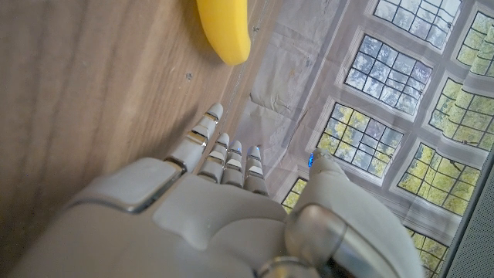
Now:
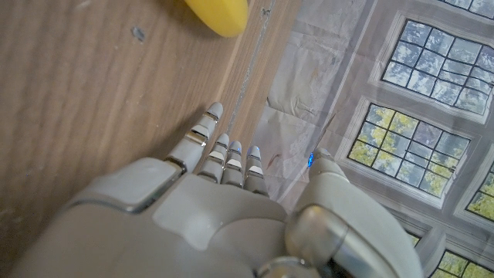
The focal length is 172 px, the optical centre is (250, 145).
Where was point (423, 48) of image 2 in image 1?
[375, 59]
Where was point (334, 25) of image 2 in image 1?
[309, 31]
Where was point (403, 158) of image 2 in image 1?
[357, 148]
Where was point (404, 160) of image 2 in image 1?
[358, 149]
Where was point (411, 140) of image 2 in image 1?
[364, 133]
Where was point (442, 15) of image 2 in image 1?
[390, 33]
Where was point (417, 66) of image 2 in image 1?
[371, 74]
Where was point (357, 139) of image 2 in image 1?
[324, 132]
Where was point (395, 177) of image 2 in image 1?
[351, 162]
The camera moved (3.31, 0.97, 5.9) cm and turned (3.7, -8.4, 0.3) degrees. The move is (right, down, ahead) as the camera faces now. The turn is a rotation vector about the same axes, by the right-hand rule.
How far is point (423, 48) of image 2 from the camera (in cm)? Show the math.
Match in image 1: (375, 59)
Lens distortion: small, but non-square pixels can throw off triangulation
Estimated depth ≈ 47.1 cm
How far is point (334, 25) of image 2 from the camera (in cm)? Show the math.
Match in image 1: (309, 31)
Lens distortion: small, but non-square pixels can throw off triangulation
Estimated depth ≈ 51.5 cm
